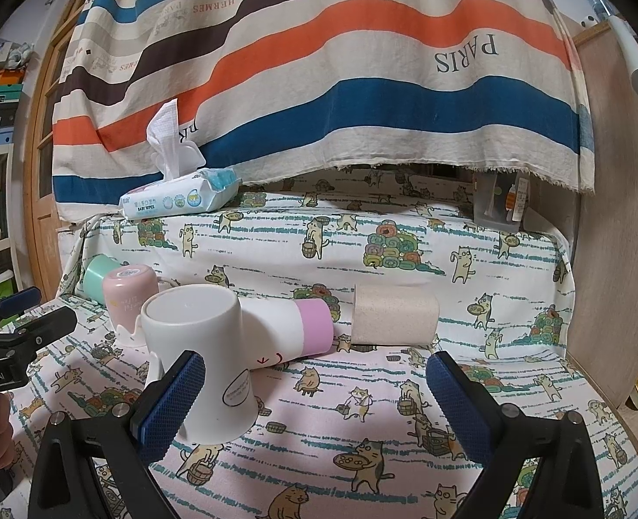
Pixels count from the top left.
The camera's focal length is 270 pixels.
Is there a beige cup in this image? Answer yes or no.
Yes
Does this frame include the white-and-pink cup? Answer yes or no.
Yes
